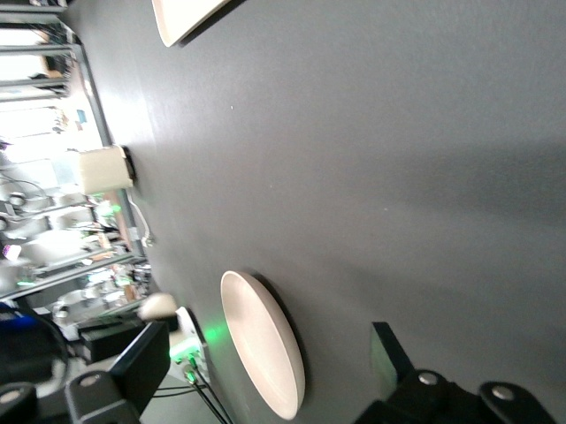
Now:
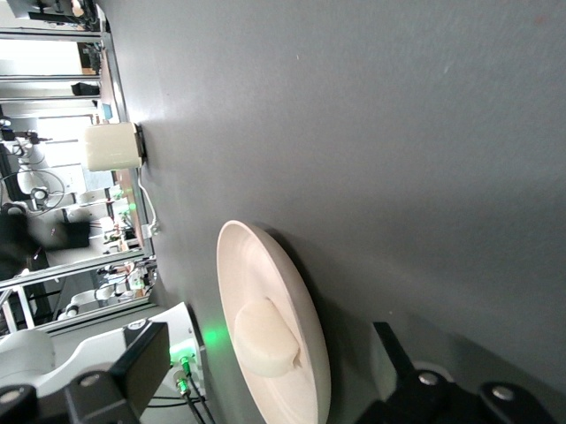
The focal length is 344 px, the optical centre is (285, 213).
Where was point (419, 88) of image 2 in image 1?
[333, 233]
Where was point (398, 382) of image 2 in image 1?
on the gripper
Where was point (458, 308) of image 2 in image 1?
[359, 338]
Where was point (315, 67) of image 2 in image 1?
[280, 194]
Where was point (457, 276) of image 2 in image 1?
[357, 323]
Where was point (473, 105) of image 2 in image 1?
[355, 251]
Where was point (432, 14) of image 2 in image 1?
[335, 204]
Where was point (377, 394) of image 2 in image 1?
[330, 379]
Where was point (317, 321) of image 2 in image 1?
[292, 337]
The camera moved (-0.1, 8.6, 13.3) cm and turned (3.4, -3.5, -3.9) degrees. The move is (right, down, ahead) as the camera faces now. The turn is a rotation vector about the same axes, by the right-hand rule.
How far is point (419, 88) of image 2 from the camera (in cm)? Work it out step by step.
Match in image 1: (333, 233)
Lens distortion: small
Corrected for the turn = (333, 233) rotated by (-3.4, 3.5, 3.9) degrees = (353, 258)
Shift in y = 258 - 88 = 170 px
Pixels from centre = 258 - 213 = 45 px
Depth = (focal length * move down - pixels from centre * move ahead) / shift = (344 * 8.6 - 45 * 13.3) / 170 = (2958.4 - 598.5) / 170 = 2359.9 / 170 = 13.9 cm
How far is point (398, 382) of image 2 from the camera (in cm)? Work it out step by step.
Match in image 1: it moves with the camera, so can't triangulate
Estimated depth ≈ 11.1 cm
